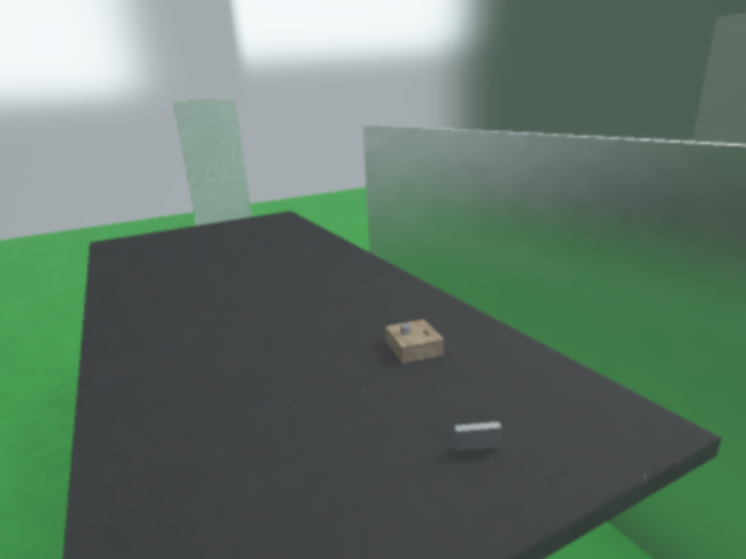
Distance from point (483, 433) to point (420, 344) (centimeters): 22
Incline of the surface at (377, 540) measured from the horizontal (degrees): 0
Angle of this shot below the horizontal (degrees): 21
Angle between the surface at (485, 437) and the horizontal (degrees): 89
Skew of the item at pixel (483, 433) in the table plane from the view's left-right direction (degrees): 5
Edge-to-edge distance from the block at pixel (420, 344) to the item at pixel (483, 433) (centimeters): 20
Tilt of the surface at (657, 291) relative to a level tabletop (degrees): 90
